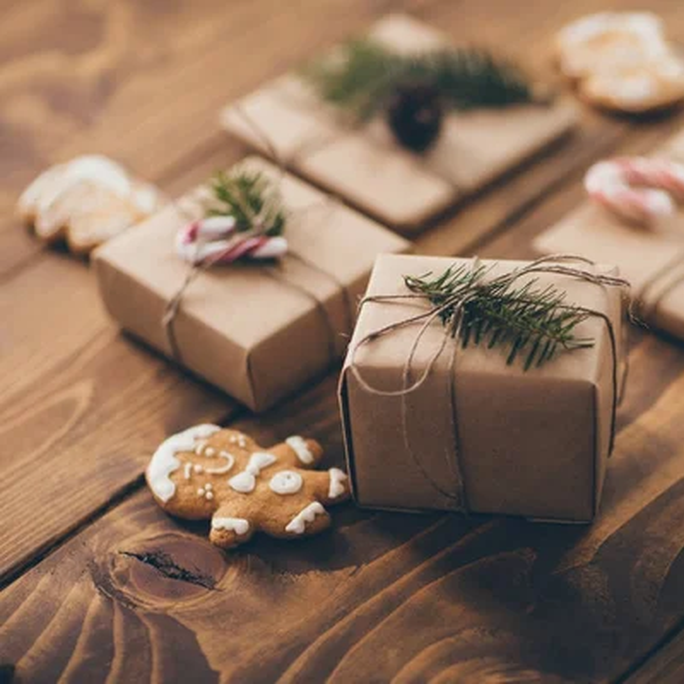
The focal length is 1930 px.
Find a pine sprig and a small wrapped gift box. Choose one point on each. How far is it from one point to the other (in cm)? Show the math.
Pine sprig: pixel (424, 67), depth ~ 109.3 cm
Small wrapped gift box: pixel (382, 156), depth ~ 105.2 cm
Difference across the image ~ 5.8 cm
Depth difference = 109.3 - 105.2 = 4.1 cm
Total distance = sqrt(difference across the image**2 + depth difference**2) = sqrt(5.8**2 + 4.1**2) = 7.1 cm
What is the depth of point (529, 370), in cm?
82.0
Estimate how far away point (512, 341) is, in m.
0.830
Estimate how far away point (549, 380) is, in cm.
81.8
